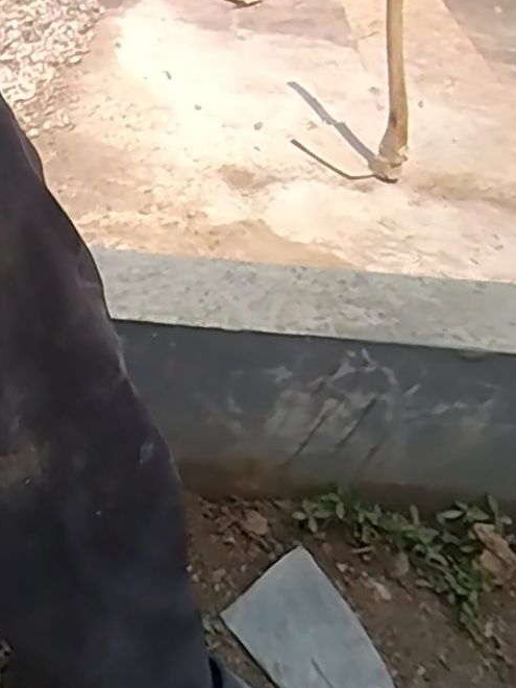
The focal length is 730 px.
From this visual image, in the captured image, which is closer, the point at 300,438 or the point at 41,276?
the point at 41,276

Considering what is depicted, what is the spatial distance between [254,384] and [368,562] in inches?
8.59

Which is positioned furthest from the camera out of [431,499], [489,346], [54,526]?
[431,499]

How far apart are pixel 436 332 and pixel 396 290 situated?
5.5 cm

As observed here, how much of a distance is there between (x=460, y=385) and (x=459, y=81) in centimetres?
168.9

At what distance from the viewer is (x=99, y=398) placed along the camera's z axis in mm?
384

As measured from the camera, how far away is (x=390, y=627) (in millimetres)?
713

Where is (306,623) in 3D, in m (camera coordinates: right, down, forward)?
(0.039, 0.238, 0.681)

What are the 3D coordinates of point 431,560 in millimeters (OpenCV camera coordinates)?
(159, 198, 742)

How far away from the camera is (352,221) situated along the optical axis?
1562mm

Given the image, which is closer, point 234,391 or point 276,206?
point 234,391

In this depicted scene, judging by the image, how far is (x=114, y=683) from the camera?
0.487m

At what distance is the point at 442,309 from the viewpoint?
654 millimetres

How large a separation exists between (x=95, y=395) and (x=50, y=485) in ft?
0.192

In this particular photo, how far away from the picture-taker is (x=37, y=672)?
47.6 centimetres

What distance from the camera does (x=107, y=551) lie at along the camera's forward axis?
45.2cm

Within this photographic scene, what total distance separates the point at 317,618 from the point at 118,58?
181.7cm

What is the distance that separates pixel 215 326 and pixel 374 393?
6.18 inches

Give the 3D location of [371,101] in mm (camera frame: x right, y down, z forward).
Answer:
(313, -668, 1966)

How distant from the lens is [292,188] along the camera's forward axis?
1.604 m

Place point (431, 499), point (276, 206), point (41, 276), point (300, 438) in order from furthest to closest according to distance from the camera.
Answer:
point (276, 206) → point (431, 499) → point (300, 438) → point (41, 276)

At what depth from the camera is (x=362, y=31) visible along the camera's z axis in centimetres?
229.3

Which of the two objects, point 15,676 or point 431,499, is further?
point 431,499
